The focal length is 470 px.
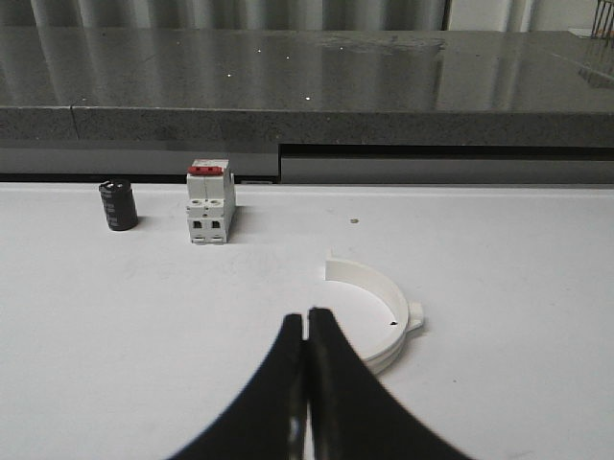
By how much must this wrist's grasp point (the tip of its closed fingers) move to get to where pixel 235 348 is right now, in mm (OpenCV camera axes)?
(-53, 63, 232)

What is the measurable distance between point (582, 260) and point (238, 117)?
0.377m

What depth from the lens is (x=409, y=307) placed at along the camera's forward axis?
1.199ft

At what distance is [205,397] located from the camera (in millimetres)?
311

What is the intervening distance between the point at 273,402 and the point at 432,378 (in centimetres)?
27.8

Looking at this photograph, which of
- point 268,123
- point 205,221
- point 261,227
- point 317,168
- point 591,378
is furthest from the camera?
point 317,168

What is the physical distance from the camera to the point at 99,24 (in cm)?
103.7

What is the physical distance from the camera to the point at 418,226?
499 mm

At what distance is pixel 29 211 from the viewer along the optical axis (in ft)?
1.719

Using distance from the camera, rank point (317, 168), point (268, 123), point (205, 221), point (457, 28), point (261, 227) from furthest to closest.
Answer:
point (457, 28) > point (317, 168) > point (268, 123) > point (261, 227) > point (205, 221)

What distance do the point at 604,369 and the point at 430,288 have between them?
135mm

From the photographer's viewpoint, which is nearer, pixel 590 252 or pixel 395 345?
pixel 395 345

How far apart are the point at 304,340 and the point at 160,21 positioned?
108.3 centimetres

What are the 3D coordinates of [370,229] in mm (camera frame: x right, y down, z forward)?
(70, 11, 495)

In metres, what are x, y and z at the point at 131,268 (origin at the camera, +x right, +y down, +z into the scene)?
(-0.157, 0.046, 0.433)

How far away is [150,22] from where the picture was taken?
40.35 inches

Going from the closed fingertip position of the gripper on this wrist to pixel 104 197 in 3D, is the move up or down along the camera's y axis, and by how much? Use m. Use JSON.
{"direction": "up", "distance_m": 0.053}

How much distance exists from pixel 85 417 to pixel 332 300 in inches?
7.72

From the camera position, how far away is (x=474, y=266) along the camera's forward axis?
1.438 ft

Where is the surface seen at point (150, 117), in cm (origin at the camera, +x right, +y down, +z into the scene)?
(-17.1, -11.3, 52.9)

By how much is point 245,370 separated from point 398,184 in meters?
0.340

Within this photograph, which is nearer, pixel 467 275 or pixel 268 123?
pixel 467 275

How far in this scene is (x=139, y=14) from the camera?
102.3 centimetres

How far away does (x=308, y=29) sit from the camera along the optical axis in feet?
3.393

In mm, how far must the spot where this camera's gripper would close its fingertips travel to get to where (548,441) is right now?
242

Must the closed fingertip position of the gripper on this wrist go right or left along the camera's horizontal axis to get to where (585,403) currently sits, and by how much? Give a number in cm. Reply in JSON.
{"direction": "right", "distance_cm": 17.9}

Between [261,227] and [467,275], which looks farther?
[261,227]
